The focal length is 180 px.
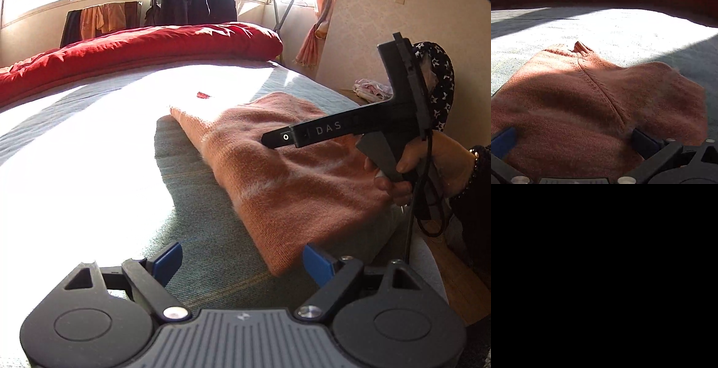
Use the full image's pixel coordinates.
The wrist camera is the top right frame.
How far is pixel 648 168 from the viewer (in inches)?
2.66

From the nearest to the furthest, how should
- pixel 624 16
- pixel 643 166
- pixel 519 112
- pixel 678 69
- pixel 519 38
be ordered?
pixel 643 166 < pixel 519 112 < pixel 678 69 < pixel 519 38 < pixel 624 16

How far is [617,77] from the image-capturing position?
0.209 m

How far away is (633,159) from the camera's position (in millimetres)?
122

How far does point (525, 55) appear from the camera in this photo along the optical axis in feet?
1.073

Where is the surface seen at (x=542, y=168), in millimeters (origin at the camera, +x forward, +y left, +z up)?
(112, 42, -54)

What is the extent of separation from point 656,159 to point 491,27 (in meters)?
0.623

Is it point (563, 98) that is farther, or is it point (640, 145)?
point (563, 98)

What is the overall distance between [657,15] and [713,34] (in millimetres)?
205

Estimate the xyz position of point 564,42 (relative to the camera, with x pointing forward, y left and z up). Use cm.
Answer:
(37.5, 8.5, 10.8)

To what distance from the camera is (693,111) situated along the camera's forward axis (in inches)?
6.65

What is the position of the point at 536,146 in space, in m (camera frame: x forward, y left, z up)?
(0.124, 0.050, -0.041)

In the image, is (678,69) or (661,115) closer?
(661,115)

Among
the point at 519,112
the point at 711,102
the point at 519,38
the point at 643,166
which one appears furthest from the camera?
the point at 519,38

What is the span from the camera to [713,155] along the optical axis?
0.244 feet

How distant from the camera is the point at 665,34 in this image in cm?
43.7

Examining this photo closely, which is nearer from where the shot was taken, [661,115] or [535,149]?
[535,149]

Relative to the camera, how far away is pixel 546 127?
0.139m

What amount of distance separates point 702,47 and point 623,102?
1.147 feet

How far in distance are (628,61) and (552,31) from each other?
234 mm

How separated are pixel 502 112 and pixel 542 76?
0.065 meters

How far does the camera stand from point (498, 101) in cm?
16.0

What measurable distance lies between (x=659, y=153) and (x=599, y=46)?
305 mm
